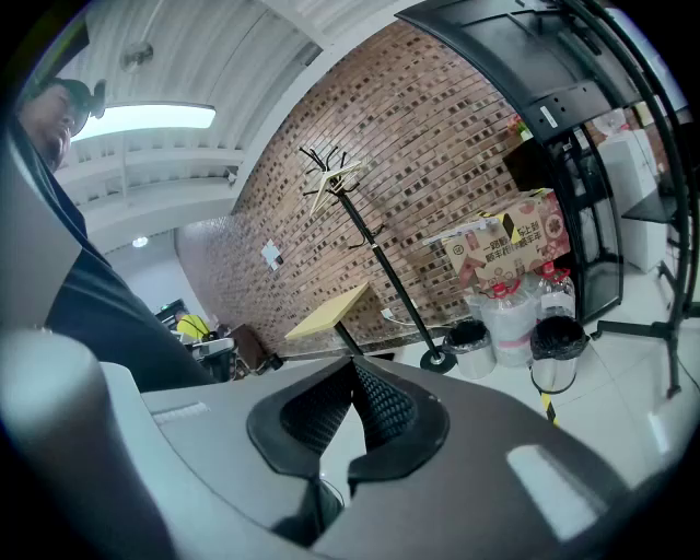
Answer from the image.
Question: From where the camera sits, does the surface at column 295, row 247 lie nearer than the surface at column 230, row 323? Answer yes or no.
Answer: yes

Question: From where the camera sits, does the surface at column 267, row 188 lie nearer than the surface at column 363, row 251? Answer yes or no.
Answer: no

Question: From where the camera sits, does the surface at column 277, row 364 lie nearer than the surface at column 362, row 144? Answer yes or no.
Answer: no

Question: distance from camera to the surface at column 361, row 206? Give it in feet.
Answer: 4.0 feet

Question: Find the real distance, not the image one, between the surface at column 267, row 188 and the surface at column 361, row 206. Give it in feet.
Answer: 3.7 feet

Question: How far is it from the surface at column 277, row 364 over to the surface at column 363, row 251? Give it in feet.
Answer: 9.5 feet

